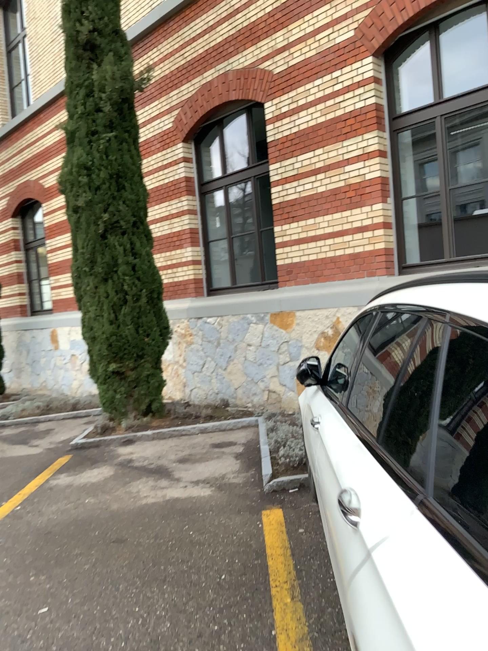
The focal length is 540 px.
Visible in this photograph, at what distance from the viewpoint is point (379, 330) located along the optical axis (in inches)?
74.1

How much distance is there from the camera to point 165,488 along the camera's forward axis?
15.2ft

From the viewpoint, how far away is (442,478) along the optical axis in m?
1.04

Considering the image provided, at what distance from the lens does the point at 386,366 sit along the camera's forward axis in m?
1.69

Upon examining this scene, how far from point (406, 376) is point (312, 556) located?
2.15 m

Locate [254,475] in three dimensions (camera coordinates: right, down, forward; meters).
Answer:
(0.10, 1.38, 4.77)

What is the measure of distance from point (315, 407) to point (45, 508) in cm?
299

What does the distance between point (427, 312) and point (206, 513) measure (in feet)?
10.0

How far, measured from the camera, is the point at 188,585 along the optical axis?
294 cm

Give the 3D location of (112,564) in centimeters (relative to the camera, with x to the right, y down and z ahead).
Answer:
(-79, 149, 329)

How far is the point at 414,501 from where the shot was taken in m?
1.11

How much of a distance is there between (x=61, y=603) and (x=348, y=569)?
212 cm

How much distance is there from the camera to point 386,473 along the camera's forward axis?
1299mm

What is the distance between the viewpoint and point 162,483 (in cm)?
478

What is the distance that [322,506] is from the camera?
1.91 metres

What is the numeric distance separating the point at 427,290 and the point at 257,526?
2559 millimetres

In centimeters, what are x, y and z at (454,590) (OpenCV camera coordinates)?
(31, 40, 79)
